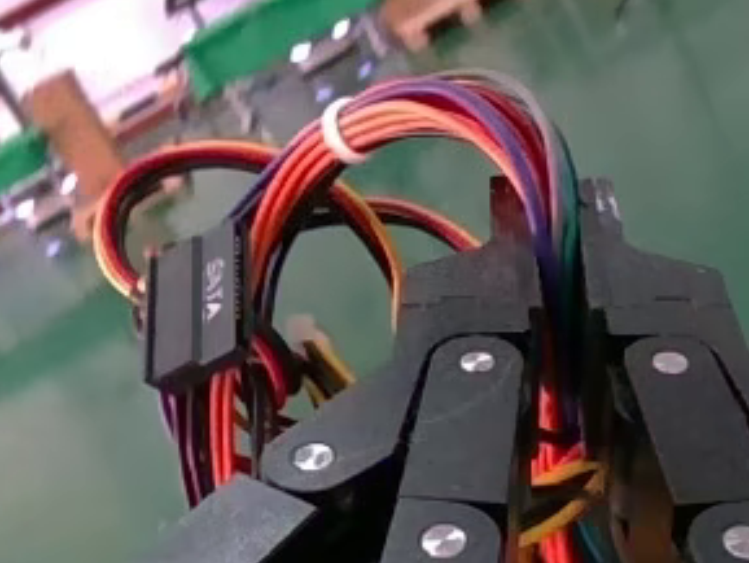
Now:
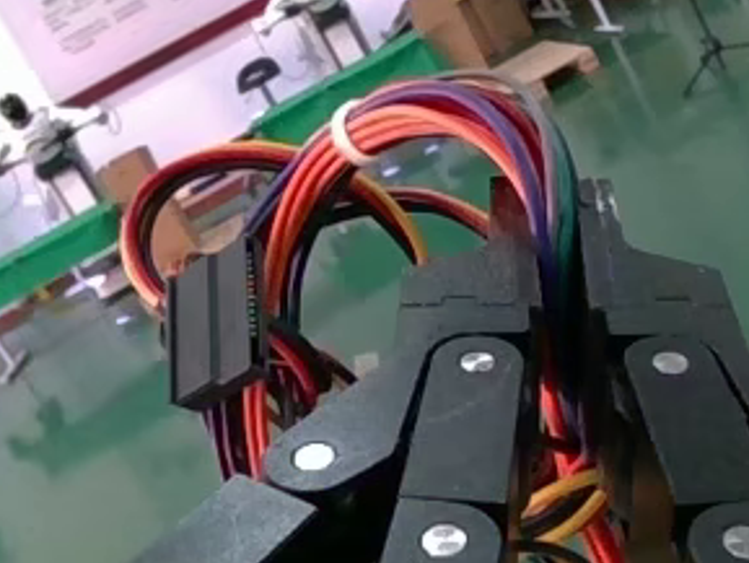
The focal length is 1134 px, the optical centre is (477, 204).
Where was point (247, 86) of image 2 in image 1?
[175, 9]
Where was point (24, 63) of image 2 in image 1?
out of view
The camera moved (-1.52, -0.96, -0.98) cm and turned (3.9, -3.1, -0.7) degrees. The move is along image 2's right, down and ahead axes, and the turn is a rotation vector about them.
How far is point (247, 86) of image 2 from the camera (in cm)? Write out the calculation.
Match in image 1: (175, 9)
Lens distortion: small
Corrected for the turn = (175, 9) rotated by (-3.9, 3.1, 0.7) degrees = (244, 86)
Disparity in x = 244 - 247 = -3 px, too small to triangulate
Depth ≈ 874.3 cm
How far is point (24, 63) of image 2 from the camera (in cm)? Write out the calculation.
Match in image 1: out of view, so can't triangulate
Depth ≈ 858.0 cm
